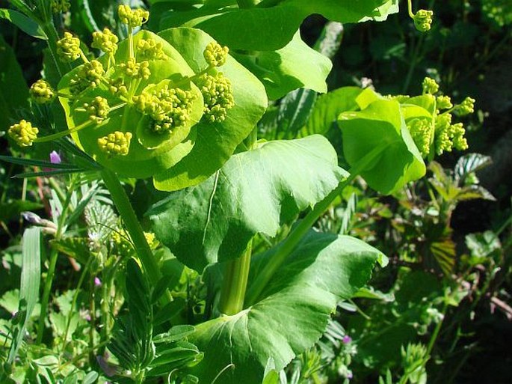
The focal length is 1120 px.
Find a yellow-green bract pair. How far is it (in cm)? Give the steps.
Position in the image: (161, 110)
Edge pixels: (67, 119), (264, 96)
Span in pixels = sqrt((264 - 67)**2 + (119 - 96)**2) = 198 px
Real span ~ 9.3 cm
Depth = focal length * real span / span in pixels = 1120 * 9.3 / 198 = 52.6 cm
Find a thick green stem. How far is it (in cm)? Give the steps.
Position in the image: (306, 227)
Edge pixels: (246, 302), (383, 143)
Span in pixels = sqrt((383 - 246)**2 + (302 - 143)**2) = 210 px
Real span ~ 12.2 cm
Depth = focal length * real span / span in pixels = 1120 * 12.2 / 210 = 65.1 cm
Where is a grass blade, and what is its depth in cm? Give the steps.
Position in the image: (27, 285)
Edge pixels: (12, 363), (37, 227)
Span in pixels = sqrt((37 - 12)**2 + (363 - 227)**2) = 138 px
Real span ~ 7.5 cm
Depth = focal length * real span / span in pixels = 1120 * 7.5 / 138 = 60.9 cm
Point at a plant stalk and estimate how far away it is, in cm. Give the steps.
Position in the image: (52, 265)
Edge pixels: (36, 343), (72, 178)
Span in pixels = sqrt((72 - 36)**2 + (343 - 178)**2) = 169 px
Real span ~ 9.9 cm
Depth = focal length * real span / span in pixels = 1120 * 9.9 / 169 = 65.6 cm
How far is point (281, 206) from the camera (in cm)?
58.8
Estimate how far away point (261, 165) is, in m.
0.59
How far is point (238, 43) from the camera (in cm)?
56.7
